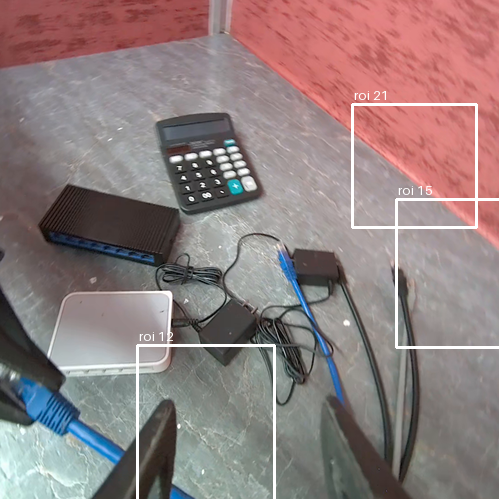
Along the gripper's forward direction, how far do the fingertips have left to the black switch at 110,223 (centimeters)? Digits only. 26.2
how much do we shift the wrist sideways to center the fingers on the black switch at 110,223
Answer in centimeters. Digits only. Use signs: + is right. -14.9
